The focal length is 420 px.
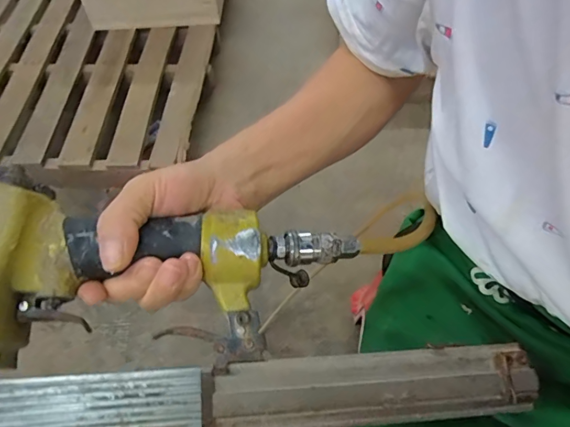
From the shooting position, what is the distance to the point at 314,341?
3.073 feet

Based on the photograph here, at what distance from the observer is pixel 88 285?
0.244 metres

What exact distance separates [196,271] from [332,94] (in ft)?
0.644

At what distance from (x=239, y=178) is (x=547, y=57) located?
0.183 meters

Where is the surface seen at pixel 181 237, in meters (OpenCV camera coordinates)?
(-0.063, 0.015, 0.248)

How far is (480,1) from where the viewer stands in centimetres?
20.6

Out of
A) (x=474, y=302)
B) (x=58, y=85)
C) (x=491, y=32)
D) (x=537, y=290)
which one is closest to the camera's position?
(x=491, y=32)

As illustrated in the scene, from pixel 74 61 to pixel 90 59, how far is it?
5.6cm

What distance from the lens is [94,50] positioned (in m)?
1.534

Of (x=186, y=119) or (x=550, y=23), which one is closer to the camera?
(x=550, y=23)

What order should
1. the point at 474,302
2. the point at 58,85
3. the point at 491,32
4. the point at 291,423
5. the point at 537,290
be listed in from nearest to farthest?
1. the point at 491,32
2. the point at 291,423
3. the point at 537,290
4. the point at 474,302
5. the point at 58,85

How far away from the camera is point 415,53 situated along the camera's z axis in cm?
32.2

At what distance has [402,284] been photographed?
37.2cm

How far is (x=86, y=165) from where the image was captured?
3.919ft

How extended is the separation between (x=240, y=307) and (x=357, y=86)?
0.722 feet

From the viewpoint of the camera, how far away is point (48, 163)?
118.6cm

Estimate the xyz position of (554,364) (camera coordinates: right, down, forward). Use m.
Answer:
(0.192, 0.109, 0.303)

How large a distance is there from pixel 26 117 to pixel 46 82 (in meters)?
0.175

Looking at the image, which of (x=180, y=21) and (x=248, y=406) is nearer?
(x=248, y=406)

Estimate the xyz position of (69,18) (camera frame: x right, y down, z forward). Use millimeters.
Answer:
(-844, -757, 1633)

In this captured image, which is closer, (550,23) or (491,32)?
(550,23)

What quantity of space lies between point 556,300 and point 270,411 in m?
0.189

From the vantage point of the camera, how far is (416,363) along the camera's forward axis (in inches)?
9.96
